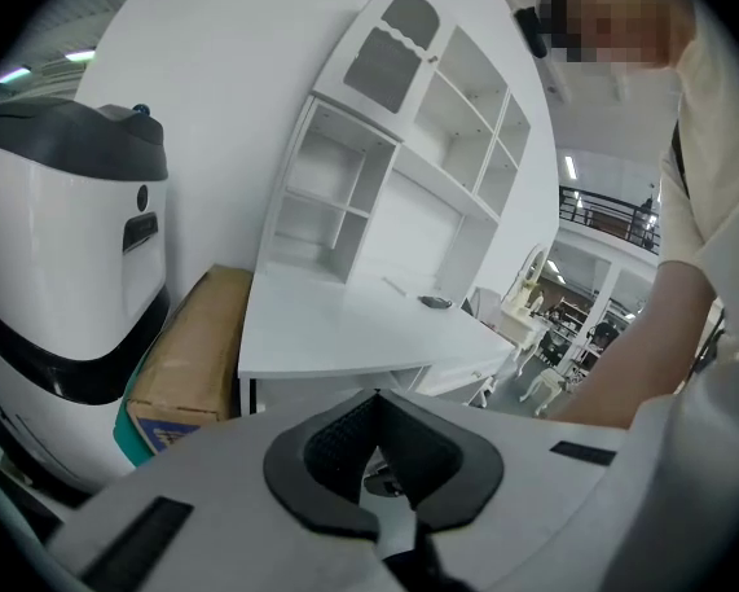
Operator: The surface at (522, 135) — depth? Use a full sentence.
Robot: From the viewpoint of this photo, the surface at (522, 135) is 71.2 centimetres away.
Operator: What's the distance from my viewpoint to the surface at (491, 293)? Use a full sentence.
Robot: From where the picture was taken, the surface at (491, 293) is about 160.3 centimetres away.
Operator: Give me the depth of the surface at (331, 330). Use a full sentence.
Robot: Looking through the camera, the surface at (331, 330) is about 40.4 centimetres away.
